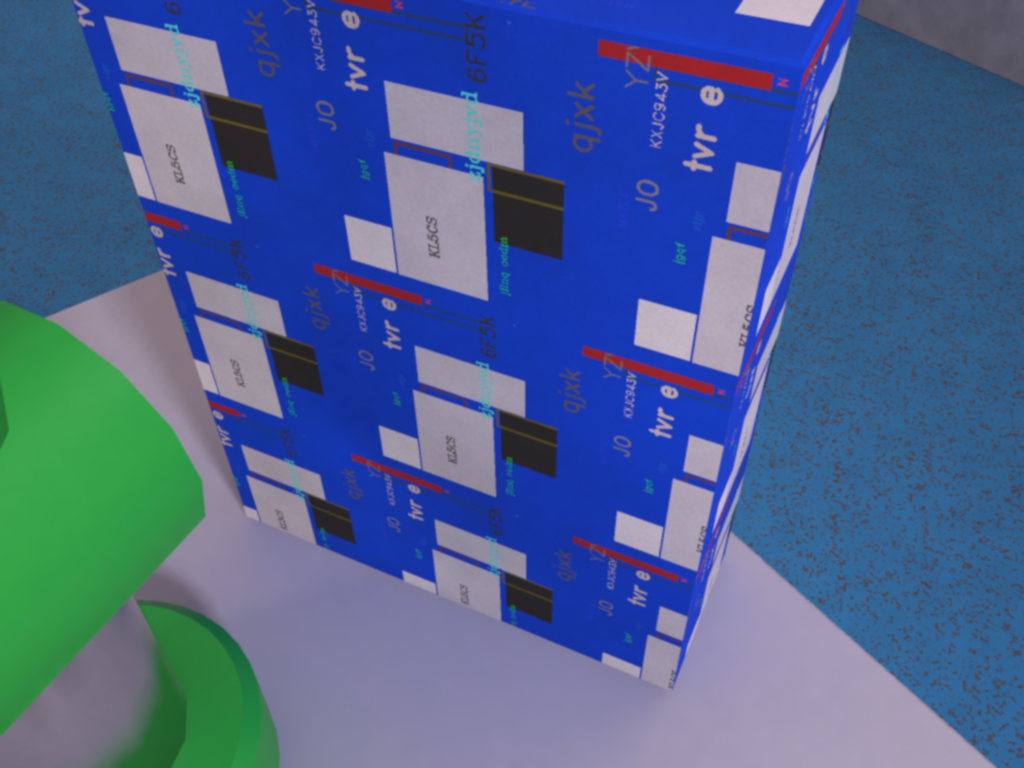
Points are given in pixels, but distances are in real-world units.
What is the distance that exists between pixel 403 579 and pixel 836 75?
20.6cm

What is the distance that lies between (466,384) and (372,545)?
9.9cm

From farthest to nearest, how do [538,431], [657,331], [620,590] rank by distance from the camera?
[620,590] → [538,431] → [657,331]

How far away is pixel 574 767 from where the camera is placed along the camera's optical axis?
281 mm

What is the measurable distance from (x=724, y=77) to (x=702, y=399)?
7.4 cm

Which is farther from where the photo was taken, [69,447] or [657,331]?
[657,331]

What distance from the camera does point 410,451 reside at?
0.273 metres

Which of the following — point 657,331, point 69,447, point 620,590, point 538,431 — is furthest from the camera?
point 620,590

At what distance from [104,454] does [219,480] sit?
178mm

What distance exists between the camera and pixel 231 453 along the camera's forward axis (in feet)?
1.048

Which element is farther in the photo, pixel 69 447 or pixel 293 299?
pixel 293 299

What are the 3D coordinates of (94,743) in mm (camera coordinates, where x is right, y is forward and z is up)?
(-92, 216, -79)

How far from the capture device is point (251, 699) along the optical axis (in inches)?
10.31

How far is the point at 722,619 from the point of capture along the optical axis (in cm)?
31.4

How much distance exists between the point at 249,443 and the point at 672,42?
0.200 metres

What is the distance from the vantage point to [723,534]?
11.72 inches

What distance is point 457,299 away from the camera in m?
0.223

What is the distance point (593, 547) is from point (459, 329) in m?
0.075

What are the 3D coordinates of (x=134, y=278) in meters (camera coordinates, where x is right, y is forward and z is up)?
(-0.564, 1.460, 0.158)

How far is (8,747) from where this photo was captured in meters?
0.201

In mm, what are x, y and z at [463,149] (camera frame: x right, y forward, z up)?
(-10, 193, 46)

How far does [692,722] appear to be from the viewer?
29.0cm

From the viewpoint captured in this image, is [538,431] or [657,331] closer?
[657,331]
